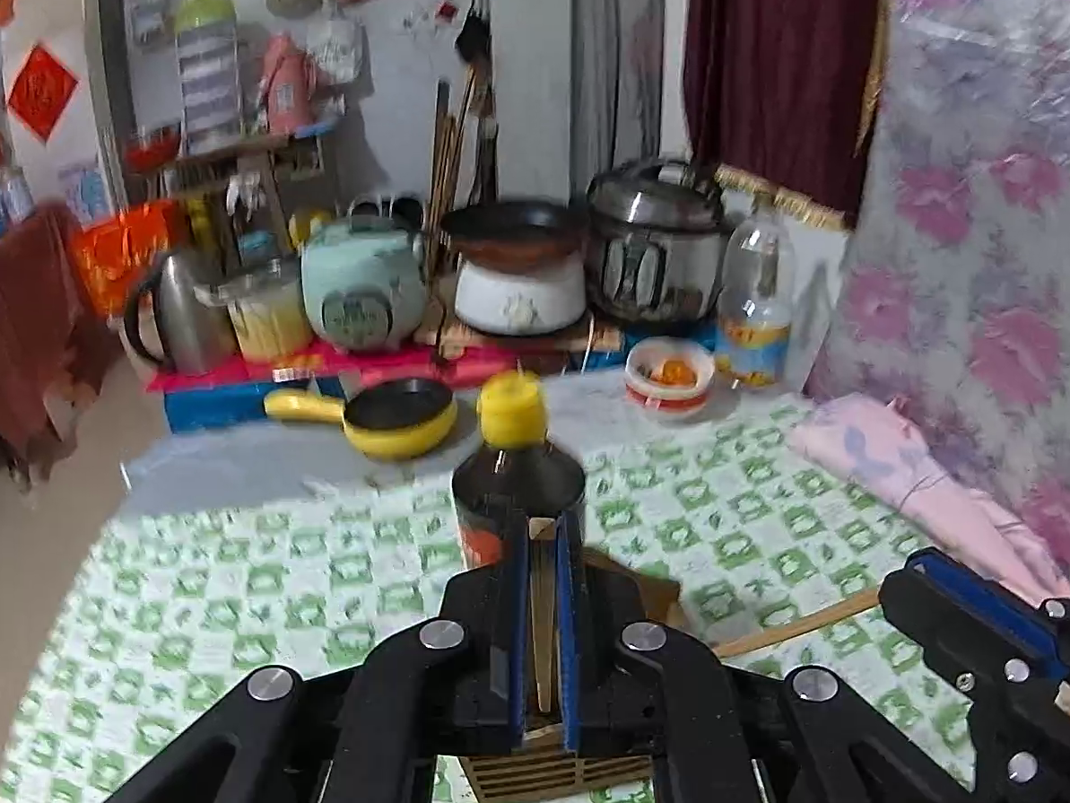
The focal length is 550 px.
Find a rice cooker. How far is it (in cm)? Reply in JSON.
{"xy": [656, 213], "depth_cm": 86.2}
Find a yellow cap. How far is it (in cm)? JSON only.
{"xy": [512, 404], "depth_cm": 27.5}
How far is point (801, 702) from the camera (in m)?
0.061
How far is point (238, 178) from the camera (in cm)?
165.5
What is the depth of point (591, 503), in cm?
58.4
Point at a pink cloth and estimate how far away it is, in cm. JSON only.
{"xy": [861, 440], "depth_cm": 56.9}
